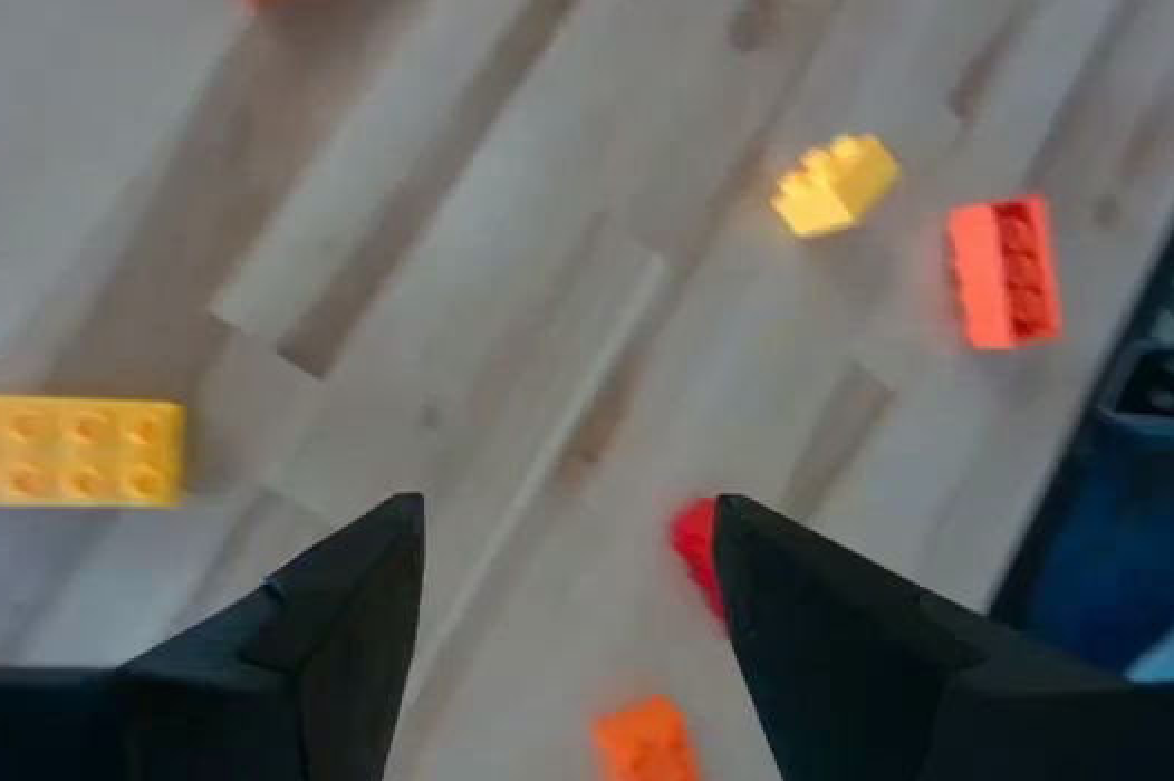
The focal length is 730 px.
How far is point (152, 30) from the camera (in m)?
0.23
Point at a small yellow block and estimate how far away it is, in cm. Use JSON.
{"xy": [833, 181], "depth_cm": 27.5}
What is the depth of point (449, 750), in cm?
27.0
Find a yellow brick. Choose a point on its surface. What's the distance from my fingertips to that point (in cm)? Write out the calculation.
Where the fingertips would meet: at (581, 532), depth ~ 11.0 cm
Yellow brick: at (59, 451), depth ~ 20.8 cm
Ahead = object depth - fingertip depth = 20.8 - 11.0 = 9.8 cm
Right of the fingertips ~ -14.2 cm
Down from the fingertips ~ -0.6 cm
Distance = sqrt(ahead**2 + right**2 + down**2) = sqrt(9.8**2 + (-14.2)**2 + (-0.6)**2) = 17.3 cm
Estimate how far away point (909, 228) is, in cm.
32.5
